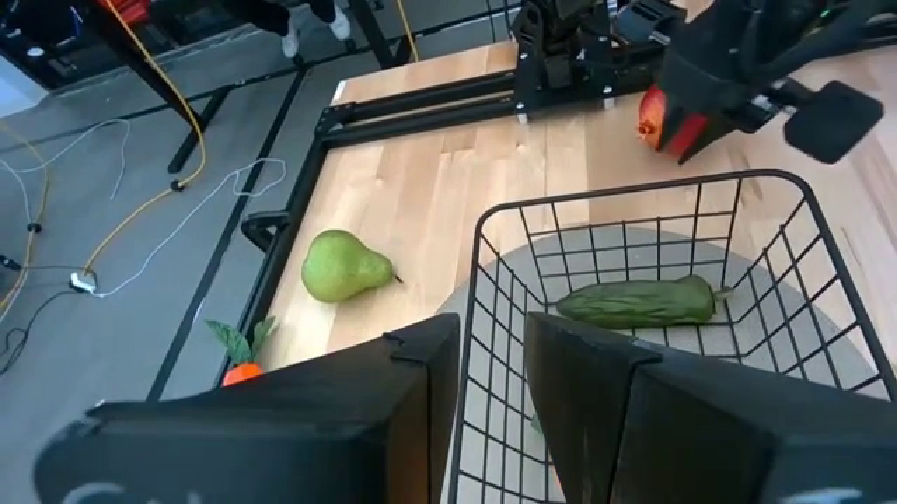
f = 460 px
The green cucumber: how long? In millimetres, please.
Approximately 142 mm
What does the green cucumber measure across? In millimetres, please.
Approximately 42 mm
Give the depth of the red apple relative to the camera. In millimetres, please.
Approximately 416 mm
what is distance of the green cucumber to the camera
In millimetres, please.
Approximately 394 mm
